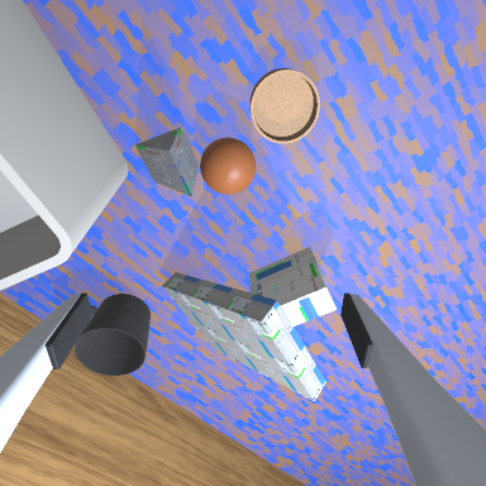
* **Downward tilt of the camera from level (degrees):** 59
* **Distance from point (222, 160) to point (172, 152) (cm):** 6
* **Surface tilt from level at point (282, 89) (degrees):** 0
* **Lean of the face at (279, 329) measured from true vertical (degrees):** 45
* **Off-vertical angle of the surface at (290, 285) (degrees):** 0
